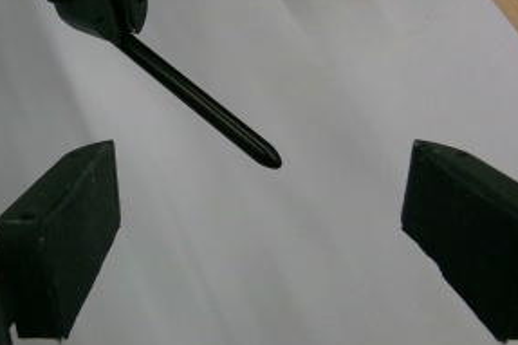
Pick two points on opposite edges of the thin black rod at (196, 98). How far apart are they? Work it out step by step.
Real span ≈ 7.2 cm
Edges: (122, 39), (279, 165)
Span in pixels = √((279 − 122)² + (165 − 39)²) = 201 px
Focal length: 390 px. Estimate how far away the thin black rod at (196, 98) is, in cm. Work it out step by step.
Depth = focal length × real span / span in pixels = 390 × 7.2 / 201 = 14.0 cm
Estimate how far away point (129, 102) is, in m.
0.225
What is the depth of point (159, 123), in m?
0.225
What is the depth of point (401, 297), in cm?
21.9
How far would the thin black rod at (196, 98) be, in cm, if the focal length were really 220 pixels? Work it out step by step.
Depth = focal length × real span / span in pixels = 220 × 7.2 / 201 = 7.9 cm
